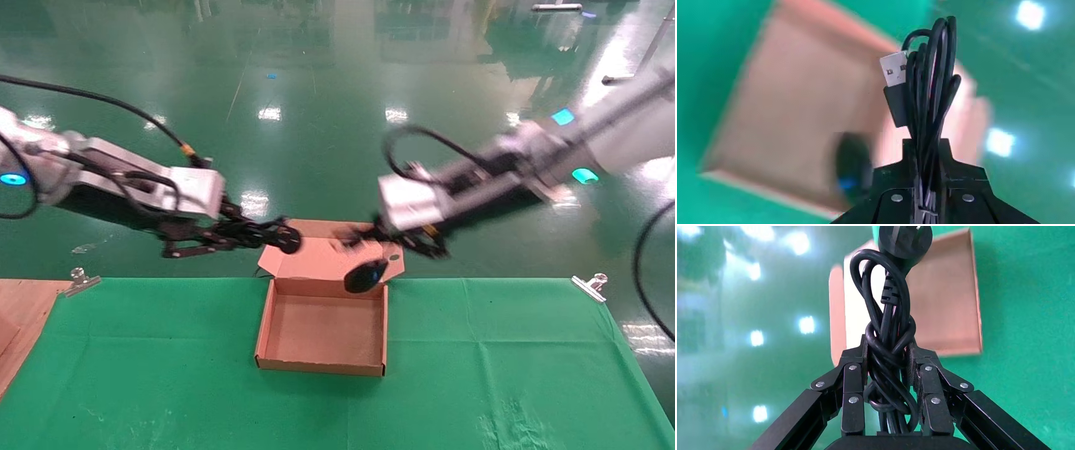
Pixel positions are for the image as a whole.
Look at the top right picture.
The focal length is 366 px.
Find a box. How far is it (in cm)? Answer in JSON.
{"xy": [799, 128], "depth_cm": 44.7}
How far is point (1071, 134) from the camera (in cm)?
76.1
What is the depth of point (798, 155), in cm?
44.6
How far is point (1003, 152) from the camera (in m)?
0.65
